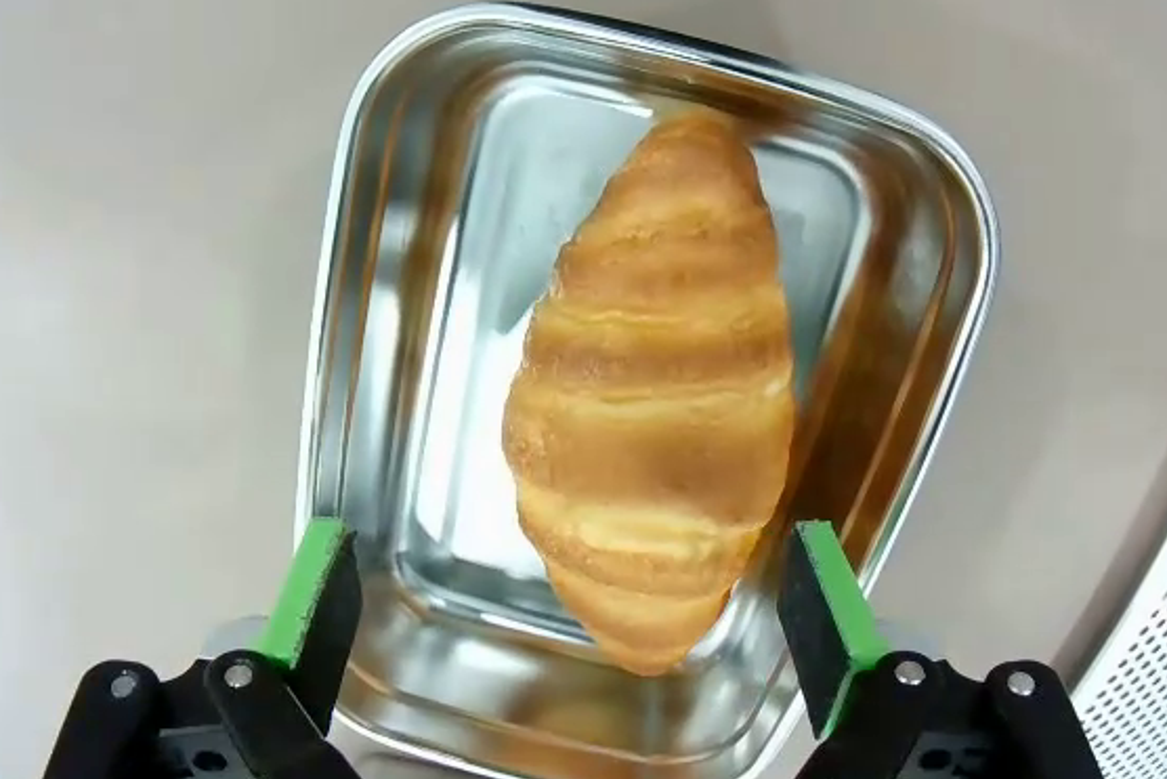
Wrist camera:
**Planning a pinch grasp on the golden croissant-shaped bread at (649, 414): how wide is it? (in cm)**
It measures about 6.2 cm.

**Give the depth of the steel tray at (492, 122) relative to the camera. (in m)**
About 0.185 m from the camera.

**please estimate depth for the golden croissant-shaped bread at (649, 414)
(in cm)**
I'd say 15.6 cm.

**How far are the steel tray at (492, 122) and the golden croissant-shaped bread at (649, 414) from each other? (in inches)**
Around 3.3 in.

